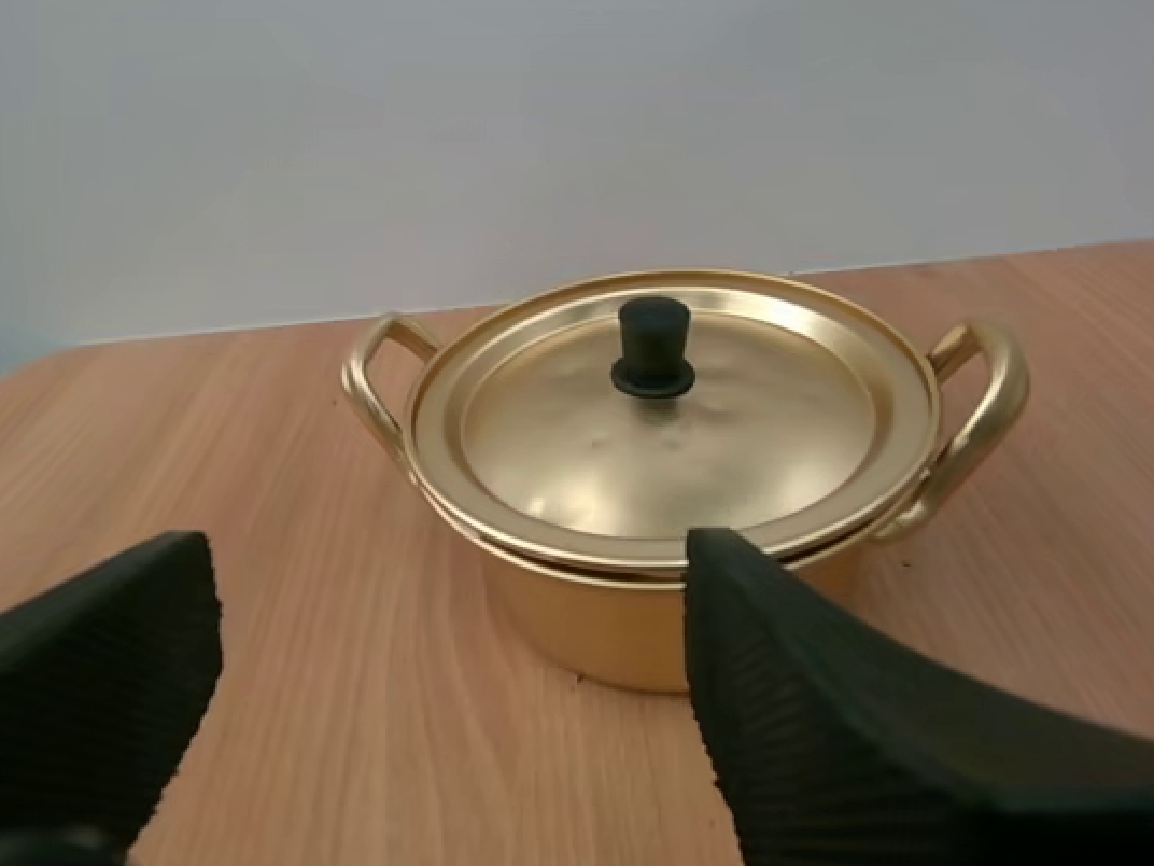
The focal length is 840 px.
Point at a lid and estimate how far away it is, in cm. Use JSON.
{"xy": [621, 412], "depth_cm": 25.9}
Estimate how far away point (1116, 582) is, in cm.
27.4
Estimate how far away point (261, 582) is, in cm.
32.3
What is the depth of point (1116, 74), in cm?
43.1
